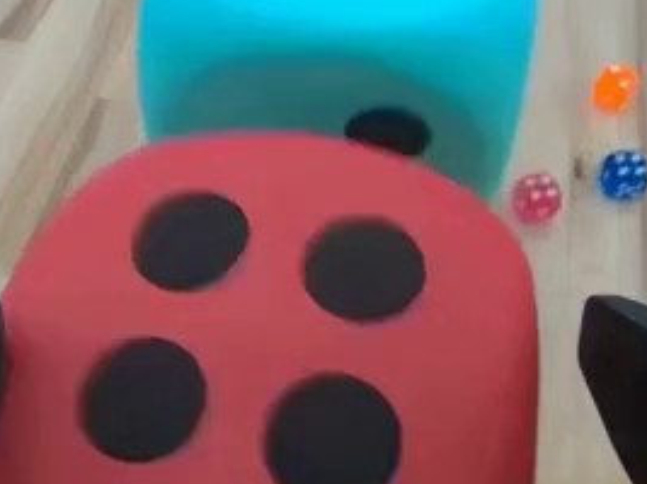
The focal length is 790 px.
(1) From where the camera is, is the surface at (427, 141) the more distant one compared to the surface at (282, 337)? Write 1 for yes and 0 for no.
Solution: 1
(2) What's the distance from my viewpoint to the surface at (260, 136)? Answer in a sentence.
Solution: Measured from the camera, the surface at (260, 136) is 5.1 in away.
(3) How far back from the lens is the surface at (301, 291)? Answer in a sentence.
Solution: In camera coordinates, the surface at (301, 291) has a depth of 4.4 in.
